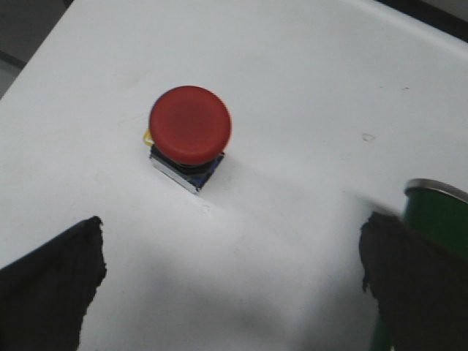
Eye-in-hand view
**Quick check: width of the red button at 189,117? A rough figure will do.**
roughly 4 centimeters

